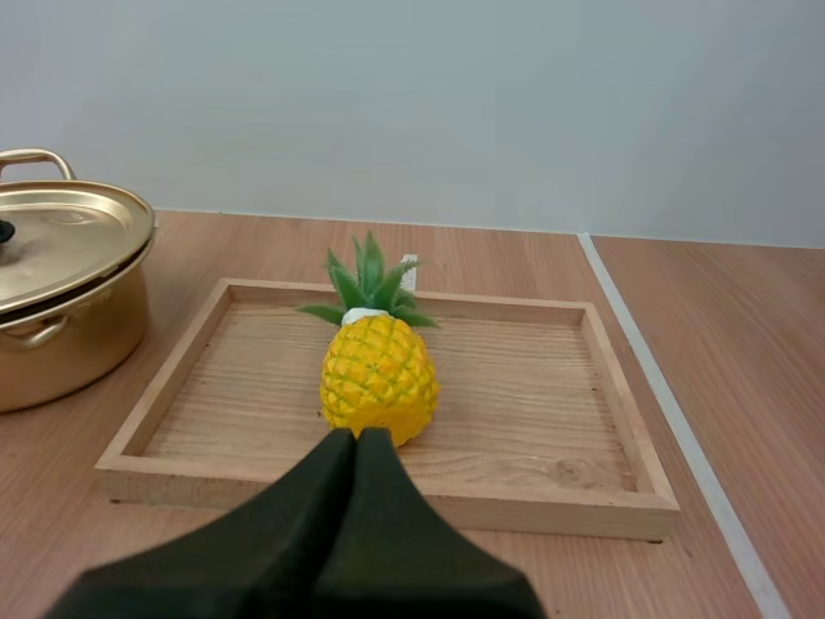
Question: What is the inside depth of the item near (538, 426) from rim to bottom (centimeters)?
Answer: around 1.6 centimeters

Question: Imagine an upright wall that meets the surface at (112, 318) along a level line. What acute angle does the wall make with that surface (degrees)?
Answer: around 13°

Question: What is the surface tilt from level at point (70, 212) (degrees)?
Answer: around 5°

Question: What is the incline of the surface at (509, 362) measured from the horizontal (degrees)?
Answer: around 1°

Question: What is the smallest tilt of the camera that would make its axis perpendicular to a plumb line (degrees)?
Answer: around 36°

